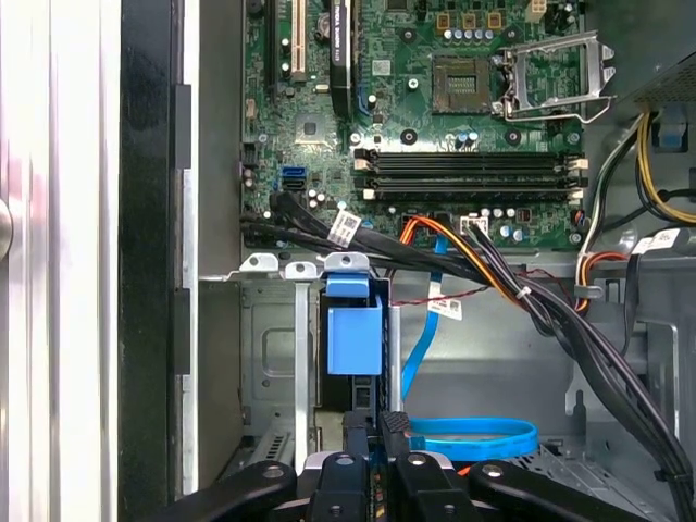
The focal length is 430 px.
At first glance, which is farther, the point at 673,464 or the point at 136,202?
the point at 673,464

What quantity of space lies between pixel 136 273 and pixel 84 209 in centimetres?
23.2

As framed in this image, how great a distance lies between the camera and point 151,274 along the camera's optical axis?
0.156 meters

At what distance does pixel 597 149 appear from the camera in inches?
12.65

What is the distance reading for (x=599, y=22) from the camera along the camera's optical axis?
0.299m

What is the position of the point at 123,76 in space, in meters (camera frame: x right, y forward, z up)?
(-0.081, 0.156, 0.069)

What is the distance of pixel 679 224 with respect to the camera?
12.07 inches

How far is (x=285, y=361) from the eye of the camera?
12.88 inches

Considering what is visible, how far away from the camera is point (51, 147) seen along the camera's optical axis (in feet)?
1.113

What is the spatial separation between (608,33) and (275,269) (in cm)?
28.6

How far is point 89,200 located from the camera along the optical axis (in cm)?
34.0

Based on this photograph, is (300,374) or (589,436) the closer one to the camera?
(300,374)

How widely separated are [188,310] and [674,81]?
297 mm

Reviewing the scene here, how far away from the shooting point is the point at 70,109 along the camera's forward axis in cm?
33.9

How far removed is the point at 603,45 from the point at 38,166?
0.426 meters

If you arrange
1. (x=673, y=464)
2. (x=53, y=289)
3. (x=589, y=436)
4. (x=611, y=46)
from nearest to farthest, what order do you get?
(x=673, y=464)
(x=611, y=46)
(x=589, y=436)
(x=53, y=289)

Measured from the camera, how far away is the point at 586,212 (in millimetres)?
316

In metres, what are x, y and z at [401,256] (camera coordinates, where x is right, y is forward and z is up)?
(0.033, 0.250, 0.006)

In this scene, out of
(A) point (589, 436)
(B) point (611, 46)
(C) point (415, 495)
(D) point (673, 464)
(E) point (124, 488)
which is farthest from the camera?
(A) point (589, 436)

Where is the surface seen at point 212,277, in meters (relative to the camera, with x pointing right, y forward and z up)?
(-0.054, 0.175, -0.005)

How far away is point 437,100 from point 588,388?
220 millimetres

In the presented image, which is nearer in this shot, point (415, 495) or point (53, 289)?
point (415, 495)

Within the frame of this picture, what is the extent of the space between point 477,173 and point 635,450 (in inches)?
7.92
